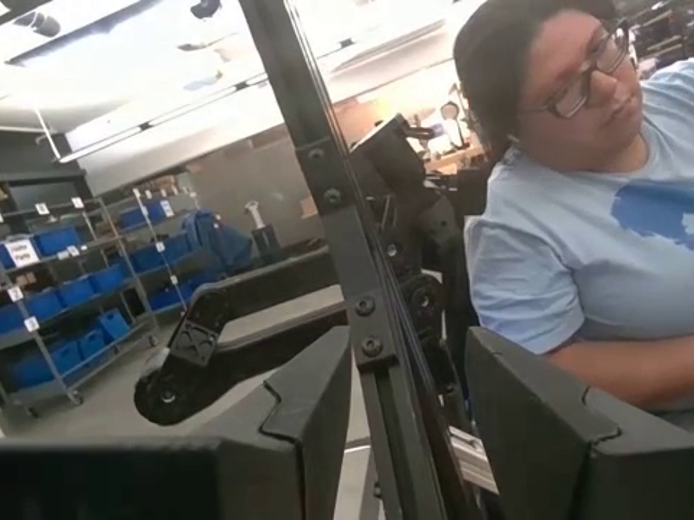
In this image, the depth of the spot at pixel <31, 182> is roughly 490 cm.
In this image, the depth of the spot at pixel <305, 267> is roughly 39 cm.
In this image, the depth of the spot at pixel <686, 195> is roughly 53 cm.
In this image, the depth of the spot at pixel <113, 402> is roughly 360 cm.
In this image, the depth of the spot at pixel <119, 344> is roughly 480 cm.
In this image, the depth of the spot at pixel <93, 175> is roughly 518 cm.
